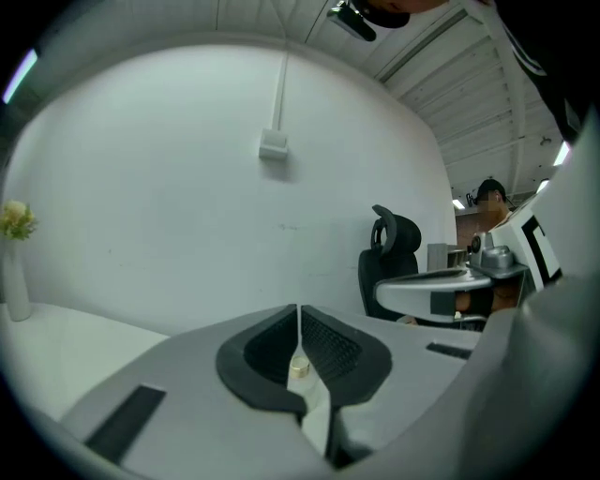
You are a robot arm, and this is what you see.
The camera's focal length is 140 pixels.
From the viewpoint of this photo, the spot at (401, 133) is 30 in away.
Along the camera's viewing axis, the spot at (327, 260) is 19 in out.
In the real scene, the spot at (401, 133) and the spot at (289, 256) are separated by 47 in, point to point.
